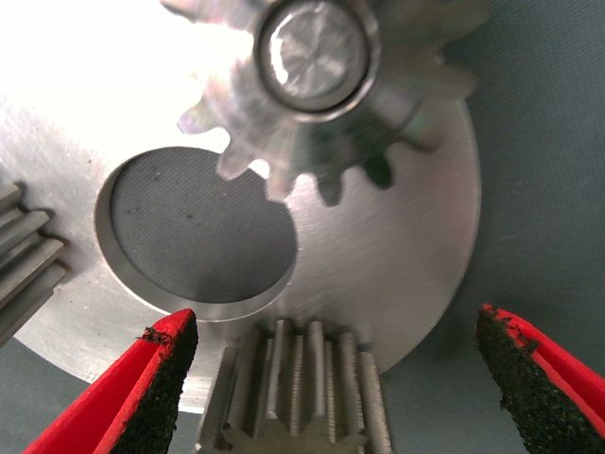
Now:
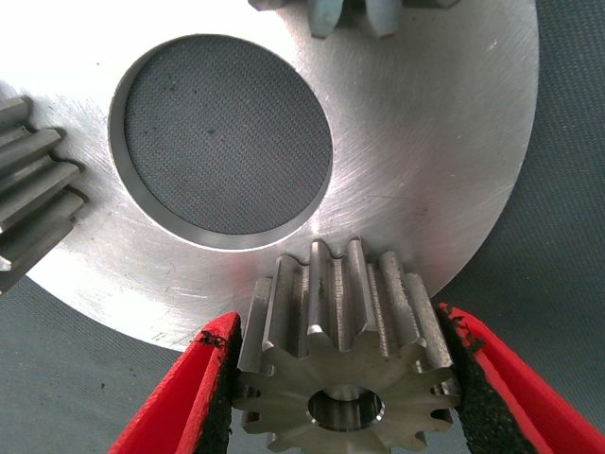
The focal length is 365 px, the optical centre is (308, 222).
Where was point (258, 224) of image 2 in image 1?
[228, 297]
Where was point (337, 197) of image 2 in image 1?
[300, 284]
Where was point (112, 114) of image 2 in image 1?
[100, 201]
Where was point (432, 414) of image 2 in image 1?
out of view
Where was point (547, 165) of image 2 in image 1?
[491, 268]
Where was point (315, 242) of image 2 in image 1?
[279, 320]
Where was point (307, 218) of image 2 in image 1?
[273, 297]
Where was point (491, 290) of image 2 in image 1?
[440, 367]
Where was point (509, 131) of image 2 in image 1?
[455, 243]
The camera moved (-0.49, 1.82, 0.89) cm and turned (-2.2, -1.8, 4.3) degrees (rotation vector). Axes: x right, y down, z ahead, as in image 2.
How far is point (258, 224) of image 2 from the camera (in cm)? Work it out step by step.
Match in image 1: (228, 297)
Lens distortion: small
Corrected for the turn = (228, 297) rotated by (2.2, 1.8, -4.3) degrees = (246, 287)
Disparity in y = 287 - 224 = 63 px
Pixels from centre = 287 - 222 = 65 px
Depth = (focal length * move down - pixels from centre * move ahead) / disparity = (365 * 1.82 - 65 * 0.89) / 63 = (664.3 - 57.85) / 63 = 606.45 / 63 = 9.6 cm
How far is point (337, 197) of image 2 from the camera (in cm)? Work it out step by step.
Match in image 1: (300, 284)
Lens distortion: small
Corrected for the turn = (300, 284) rotated by (2.2, 1.8, -4.3) degrees = (316, 270)
Disparity in y = 270 - 197 = 73 px
Pixels from centre = 270 - 222 = 48 px
Depth = (focal length * move down - pixels from centre * move ahead) / disparity = (365 * 1.82 - 48 * 0.89) / 73 = (664.3 - 42.72) / 73 = 621.58 / 73 = 8.5 cm
